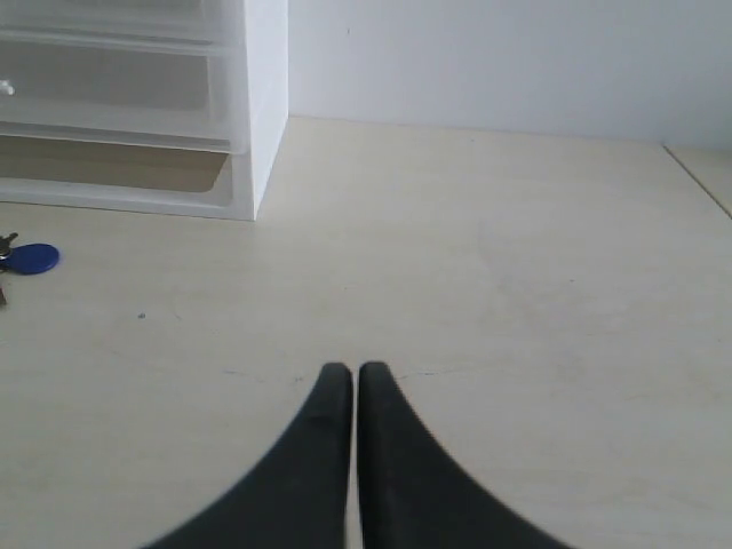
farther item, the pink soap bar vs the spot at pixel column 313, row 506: No pink soap bar in this image.
